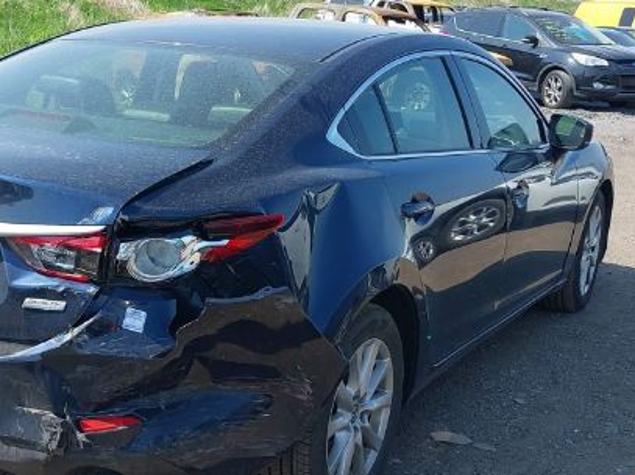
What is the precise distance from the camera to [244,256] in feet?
10.6

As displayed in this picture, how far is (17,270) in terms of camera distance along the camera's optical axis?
3.02 metres

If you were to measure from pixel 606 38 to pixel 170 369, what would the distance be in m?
20.2

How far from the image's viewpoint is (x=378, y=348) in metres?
3.97

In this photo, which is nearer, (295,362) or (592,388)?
(295,362)

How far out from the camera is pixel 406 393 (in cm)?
432

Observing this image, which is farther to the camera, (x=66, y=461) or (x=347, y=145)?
(x=347, y=145)

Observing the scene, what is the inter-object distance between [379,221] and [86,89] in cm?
119

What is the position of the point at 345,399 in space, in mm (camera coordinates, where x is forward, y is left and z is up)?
(3794, -95, -559)

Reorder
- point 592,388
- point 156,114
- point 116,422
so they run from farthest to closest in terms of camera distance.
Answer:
1. point 592,388
2. point 156,114
3. point 116,422

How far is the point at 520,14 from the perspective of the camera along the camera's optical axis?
70.3 feet

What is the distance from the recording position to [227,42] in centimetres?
439

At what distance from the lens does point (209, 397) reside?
3180mm

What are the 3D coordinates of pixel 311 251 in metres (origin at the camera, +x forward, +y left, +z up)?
(3.47, 0.02, -0.04)

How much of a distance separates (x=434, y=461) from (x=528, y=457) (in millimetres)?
421

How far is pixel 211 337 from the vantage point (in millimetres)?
3145

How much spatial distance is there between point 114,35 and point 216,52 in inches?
23.8

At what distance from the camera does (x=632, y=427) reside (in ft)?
16.7

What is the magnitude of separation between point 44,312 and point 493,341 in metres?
3.63

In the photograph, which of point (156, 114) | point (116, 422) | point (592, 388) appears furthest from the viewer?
point (592, 388)

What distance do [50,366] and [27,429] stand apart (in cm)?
20

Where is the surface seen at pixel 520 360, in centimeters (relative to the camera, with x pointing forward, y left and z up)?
(590, -105, -65)

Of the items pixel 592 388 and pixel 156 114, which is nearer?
pixel 156 114
